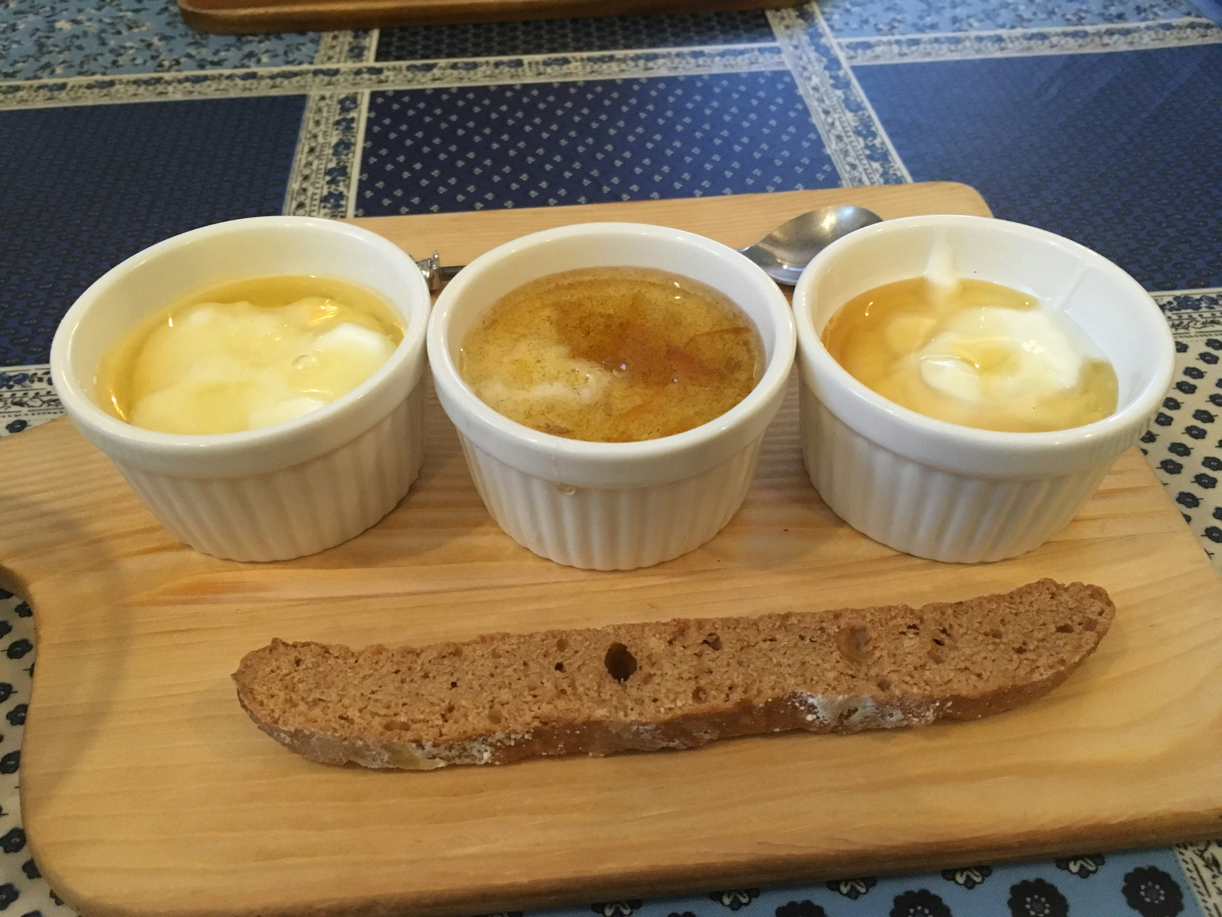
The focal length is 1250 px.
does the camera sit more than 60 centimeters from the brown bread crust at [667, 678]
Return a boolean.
false
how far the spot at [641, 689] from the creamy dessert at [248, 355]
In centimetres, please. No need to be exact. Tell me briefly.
About 12 centimeters apart.
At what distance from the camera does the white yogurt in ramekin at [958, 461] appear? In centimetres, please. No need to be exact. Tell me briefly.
Close to 26 centimeters.
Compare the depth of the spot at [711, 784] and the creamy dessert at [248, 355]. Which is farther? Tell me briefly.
It would be the creamy dessert at [248, 355].
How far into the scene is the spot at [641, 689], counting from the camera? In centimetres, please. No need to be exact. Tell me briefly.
26 centimeters from the camera.
